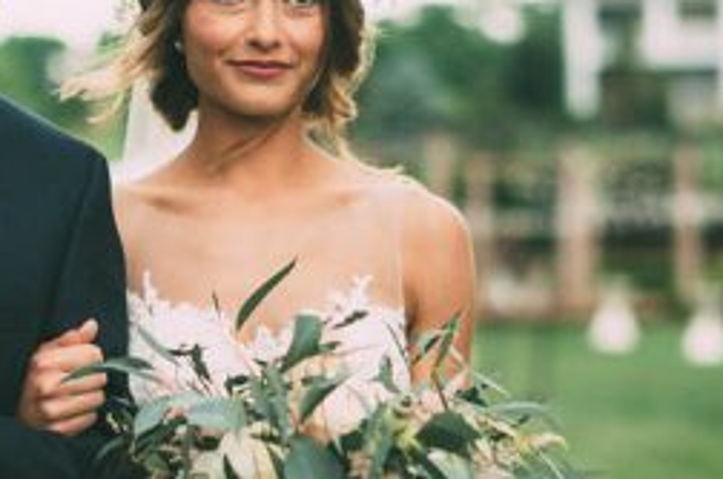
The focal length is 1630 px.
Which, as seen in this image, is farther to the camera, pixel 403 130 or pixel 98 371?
pixel 403 130

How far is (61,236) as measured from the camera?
2777 mm

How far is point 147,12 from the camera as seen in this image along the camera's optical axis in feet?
11.7

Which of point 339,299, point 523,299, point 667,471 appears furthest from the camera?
point 523,299

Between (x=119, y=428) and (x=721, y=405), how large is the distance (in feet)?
45.9

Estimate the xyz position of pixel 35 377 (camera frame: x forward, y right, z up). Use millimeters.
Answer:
(2690, -542, -230)

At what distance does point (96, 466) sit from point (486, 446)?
66cm

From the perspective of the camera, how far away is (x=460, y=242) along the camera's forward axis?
3.62 m

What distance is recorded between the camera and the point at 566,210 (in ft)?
86.3

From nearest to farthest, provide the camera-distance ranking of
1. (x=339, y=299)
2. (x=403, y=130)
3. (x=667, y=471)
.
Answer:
(x=339, y=299)
(x=667, y=471)
(x=403, y=130)

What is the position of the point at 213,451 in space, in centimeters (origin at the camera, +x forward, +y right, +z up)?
(255, -23, -33)

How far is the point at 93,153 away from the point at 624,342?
65.5 ft

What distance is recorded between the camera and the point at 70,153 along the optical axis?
2862 mm

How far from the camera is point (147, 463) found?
2591 millimetres

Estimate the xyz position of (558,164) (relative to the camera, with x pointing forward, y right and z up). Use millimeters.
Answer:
(27602, 3265, 1247)

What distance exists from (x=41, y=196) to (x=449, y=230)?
1122mm

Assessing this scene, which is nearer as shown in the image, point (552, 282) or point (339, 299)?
point (339, 299)

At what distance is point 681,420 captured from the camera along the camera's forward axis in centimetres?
1496

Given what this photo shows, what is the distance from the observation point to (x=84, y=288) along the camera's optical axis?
2.82 metres

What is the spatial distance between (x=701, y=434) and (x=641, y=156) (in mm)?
16740

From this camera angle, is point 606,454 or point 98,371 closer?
point 98,371

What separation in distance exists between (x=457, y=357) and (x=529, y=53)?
128 ft

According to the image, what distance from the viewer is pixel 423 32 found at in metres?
40.2
